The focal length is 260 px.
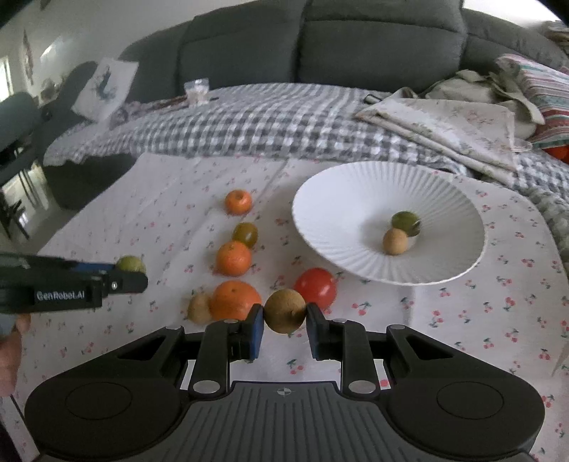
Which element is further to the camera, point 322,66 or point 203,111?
point 322,66

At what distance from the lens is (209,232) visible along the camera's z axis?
1.073 feet

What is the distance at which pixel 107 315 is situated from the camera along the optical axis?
244 millimetres

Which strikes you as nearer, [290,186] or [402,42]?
[290,186]

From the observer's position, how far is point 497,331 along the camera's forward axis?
177 mm

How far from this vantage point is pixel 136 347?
0.240 ft

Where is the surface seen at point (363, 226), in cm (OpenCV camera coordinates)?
(9.2, -2.2, 30.3)

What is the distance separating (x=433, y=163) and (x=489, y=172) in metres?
0.104

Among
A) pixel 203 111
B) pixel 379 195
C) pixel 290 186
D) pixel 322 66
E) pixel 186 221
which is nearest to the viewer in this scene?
pixel 379 195

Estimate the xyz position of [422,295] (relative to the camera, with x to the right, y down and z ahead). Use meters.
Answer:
(0.131, 0.048, 0.226)

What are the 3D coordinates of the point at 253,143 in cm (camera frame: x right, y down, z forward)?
(-6.0, -19.2, 47.1)

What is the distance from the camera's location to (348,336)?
0.084 m

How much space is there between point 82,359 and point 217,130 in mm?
476

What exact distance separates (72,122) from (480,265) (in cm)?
182.1

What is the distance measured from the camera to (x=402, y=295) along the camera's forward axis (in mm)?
231

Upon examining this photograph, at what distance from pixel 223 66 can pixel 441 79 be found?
2.739 ft

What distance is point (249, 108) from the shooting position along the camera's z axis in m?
0.526

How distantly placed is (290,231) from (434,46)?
83.2 centimetres

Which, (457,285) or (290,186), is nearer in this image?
(457,285)

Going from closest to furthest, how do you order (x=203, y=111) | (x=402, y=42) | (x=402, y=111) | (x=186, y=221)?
(x=186, y=221)
(x=402, y=111)
(x=203, y=111)
(x=402, y=42)

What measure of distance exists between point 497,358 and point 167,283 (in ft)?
1.099

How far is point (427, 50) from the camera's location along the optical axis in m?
0.591

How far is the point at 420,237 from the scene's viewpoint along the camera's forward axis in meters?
0.277
